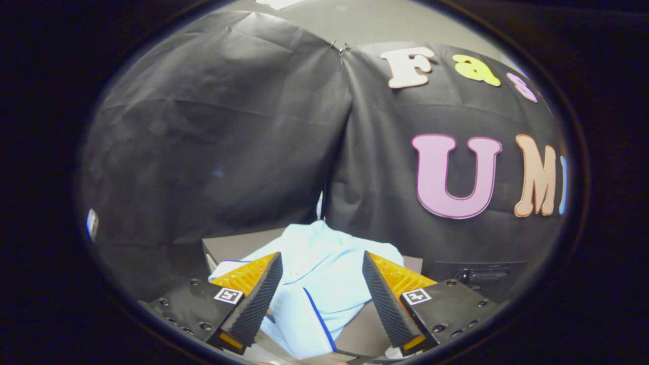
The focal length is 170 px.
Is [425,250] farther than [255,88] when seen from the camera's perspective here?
Yes

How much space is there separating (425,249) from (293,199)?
48.3cm

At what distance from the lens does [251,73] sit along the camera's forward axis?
31.1cm

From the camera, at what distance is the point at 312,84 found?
1.541ft

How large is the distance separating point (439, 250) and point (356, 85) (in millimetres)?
806

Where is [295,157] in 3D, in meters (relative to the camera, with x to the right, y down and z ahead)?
(-0.093, -0.102, 0.459)

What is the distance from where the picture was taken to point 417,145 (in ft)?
1.571

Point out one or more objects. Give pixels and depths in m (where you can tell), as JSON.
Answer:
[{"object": "booth", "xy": [217, 132], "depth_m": 0.301}, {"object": "pale blue garment", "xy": [317, 269]}]

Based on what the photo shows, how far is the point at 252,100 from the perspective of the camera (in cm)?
34.0

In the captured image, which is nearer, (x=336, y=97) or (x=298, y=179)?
(x=298, y=179)

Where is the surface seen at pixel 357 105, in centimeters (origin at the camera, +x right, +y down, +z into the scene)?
(11.4, -38.1, 57.6)

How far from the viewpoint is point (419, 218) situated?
0.490m

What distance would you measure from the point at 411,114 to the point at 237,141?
0.556m

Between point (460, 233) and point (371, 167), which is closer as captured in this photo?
point (460, 233)

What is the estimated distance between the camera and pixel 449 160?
41.2cm

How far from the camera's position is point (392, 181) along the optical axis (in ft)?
1.790

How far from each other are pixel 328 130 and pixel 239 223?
1.401ft

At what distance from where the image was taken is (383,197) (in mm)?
566
